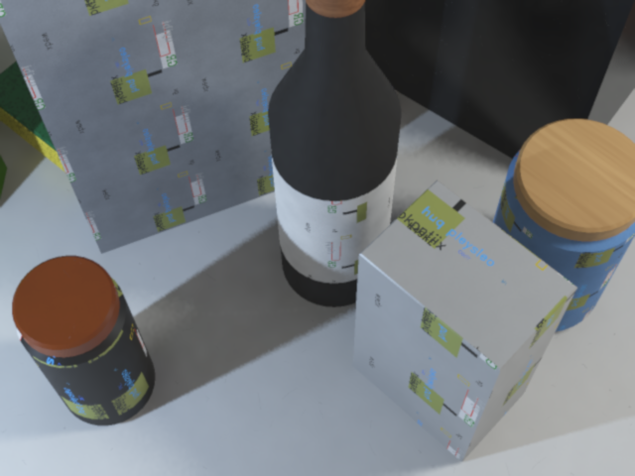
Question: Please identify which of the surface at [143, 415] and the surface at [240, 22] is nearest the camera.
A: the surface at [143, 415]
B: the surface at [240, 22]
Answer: B

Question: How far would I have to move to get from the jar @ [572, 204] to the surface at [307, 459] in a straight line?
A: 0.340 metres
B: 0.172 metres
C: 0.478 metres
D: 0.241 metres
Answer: D

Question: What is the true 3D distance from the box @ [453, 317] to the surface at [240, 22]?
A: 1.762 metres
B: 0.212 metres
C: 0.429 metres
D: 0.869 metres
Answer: B

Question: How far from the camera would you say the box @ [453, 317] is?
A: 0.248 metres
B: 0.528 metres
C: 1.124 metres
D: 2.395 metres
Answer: B

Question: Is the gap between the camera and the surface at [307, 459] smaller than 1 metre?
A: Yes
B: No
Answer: A

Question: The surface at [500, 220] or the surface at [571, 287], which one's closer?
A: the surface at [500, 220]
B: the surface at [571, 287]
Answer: B

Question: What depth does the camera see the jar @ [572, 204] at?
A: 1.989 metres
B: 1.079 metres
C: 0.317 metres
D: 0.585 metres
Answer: D

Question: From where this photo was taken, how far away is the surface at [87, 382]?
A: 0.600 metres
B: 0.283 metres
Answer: A

